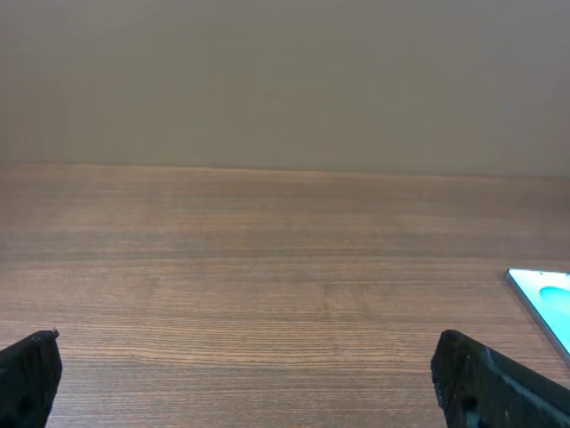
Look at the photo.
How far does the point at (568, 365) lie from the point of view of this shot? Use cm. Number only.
32.8

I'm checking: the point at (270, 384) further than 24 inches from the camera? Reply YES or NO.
NO

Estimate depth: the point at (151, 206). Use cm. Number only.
49.7

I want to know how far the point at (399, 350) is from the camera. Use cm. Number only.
32.4

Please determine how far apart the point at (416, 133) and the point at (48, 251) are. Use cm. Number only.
54.5

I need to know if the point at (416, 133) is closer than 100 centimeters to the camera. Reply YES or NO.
YES

